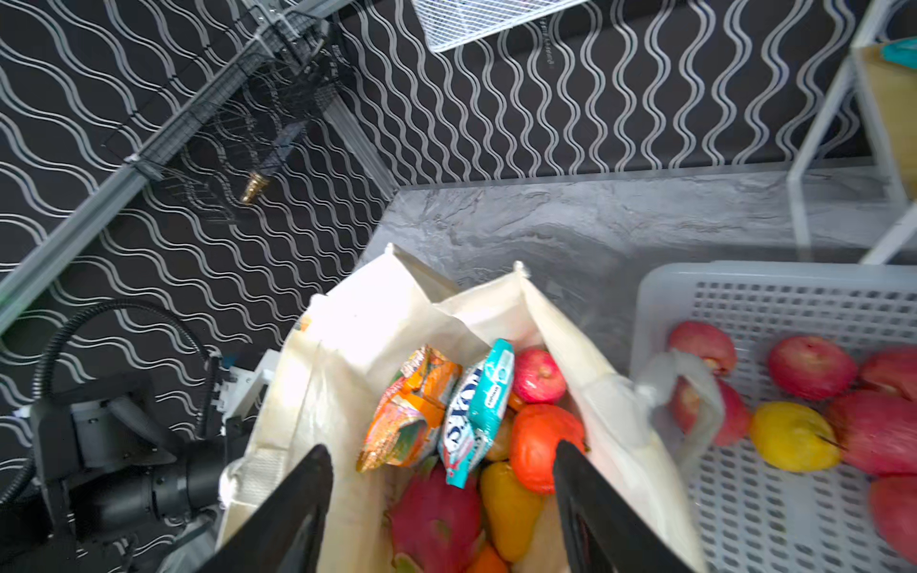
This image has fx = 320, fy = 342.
### If I draw an arrow from the gripper to the pear, does it point left or right?
A. left
B. right
B. right

### Would shifting the gripper slightly leftward, as seen by the camera, bring it nearer to the apple?
A. yes
B. no
B. no

